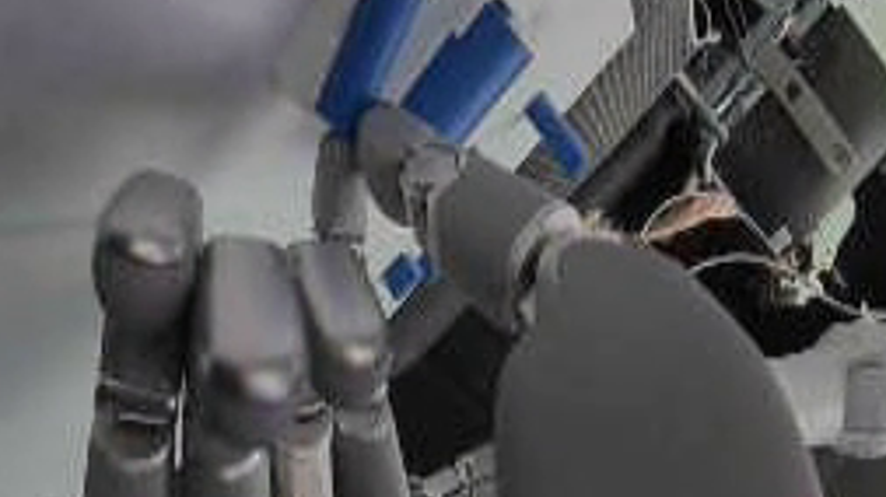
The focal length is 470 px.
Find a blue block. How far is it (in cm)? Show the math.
Position in the image: (478, 64)
Edge pixels: (441, 44), (501, 92)
Apparent size = √((501 − 441)² + (92 − 44)²) = 77 px
Actual size ≈ 2.2 cm
Depth = focal length × actual size / apparent size = 470 × 2.2 / 77 = 13.4 cm
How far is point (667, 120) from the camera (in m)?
1.276
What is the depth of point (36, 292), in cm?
11.0
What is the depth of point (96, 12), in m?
0.074
